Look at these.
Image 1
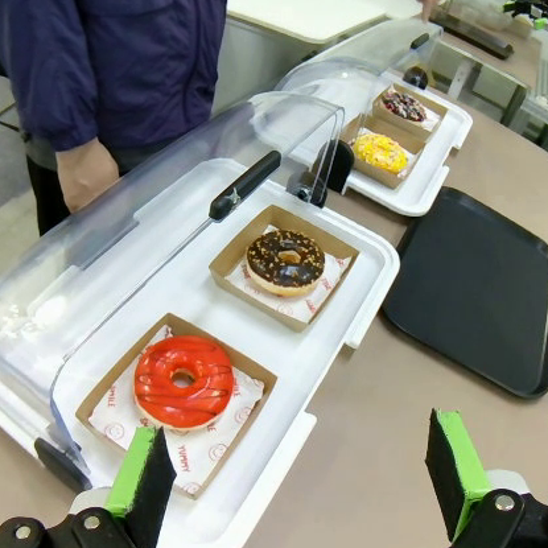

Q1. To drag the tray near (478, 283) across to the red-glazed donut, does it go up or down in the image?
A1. down

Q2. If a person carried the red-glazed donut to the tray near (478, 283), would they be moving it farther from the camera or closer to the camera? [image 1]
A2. farther

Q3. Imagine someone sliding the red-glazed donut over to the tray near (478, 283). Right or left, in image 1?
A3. right

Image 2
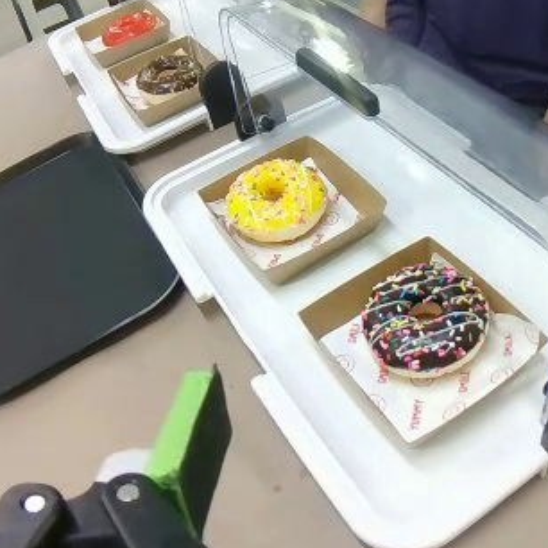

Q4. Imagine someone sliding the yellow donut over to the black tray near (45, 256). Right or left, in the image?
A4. left

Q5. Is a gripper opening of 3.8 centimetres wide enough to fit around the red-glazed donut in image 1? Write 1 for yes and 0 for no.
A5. 0

